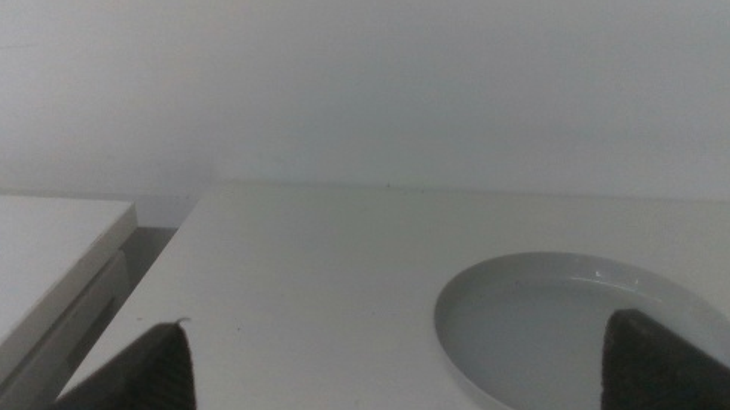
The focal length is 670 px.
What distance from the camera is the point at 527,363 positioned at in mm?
419

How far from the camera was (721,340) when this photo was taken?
1.440ft

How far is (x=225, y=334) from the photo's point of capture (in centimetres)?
44.4

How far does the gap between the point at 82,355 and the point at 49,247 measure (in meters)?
0.09

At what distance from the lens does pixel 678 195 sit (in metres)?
0.64

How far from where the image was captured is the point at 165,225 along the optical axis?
2.277 feet

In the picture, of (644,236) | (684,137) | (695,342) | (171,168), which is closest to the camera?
(695,342)

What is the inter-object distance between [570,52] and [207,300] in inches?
14.46

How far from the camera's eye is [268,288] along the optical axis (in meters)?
0.49

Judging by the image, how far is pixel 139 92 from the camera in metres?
0.63

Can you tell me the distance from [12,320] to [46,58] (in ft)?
0.90

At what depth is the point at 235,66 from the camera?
611 mm

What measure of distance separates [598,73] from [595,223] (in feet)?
0.43

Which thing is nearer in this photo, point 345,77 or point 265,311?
point 265,311

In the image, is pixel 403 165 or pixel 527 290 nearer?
pixel 527 290

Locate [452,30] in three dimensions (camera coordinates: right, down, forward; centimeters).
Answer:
(7.6, -15.2, 58.1)

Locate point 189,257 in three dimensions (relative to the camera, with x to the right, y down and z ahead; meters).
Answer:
(-0.139, 0.042, 0.536)

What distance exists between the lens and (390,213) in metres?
0.61

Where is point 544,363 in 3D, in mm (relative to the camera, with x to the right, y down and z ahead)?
(112, 99, 420)

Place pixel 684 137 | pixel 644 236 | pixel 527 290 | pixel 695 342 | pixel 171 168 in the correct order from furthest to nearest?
1. pixel 171 168
2. pixel 684 137
3. pixel 644 236
4. pixel 527 290
5. pixel 695 342

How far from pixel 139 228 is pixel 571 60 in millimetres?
452

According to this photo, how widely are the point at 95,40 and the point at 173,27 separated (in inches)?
2.89

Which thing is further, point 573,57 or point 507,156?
point 507,156
